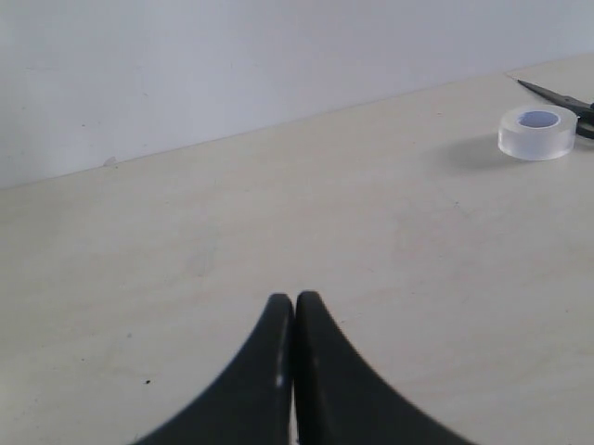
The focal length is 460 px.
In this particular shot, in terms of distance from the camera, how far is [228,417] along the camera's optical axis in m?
0.07

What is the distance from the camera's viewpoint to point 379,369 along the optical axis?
303 millimetres

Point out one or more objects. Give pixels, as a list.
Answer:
- clear tape roll [537, 131]

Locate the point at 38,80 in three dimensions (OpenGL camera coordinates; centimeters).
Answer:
(-34.0, 16.0, -61.0)

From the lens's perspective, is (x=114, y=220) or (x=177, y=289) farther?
(x=114, y=220)

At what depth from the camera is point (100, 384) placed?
34.7 cm

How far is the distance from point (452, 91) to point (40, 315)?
0.57 metres

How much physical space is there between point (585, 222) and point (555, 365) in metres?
0.15

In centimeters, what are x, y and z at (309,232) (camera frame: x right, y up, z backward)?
(1.3, -3.0, -44.6)

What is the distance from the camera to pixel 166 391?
0.33 meters

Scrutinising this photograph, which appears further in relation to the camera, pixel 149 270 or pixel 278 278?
pixel 149 270

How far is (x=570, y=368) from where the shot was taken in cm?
27.6

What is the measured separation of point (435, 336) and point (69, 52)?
555mm

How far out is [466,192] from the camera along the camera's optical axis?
0.45 metres

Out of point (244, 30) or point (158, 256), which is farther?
point (244, 30)

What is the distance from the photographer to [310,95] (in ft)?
2.15

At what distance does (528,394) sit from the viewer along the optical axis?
0.27 m

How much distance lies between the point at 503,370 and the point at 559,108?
300 mm
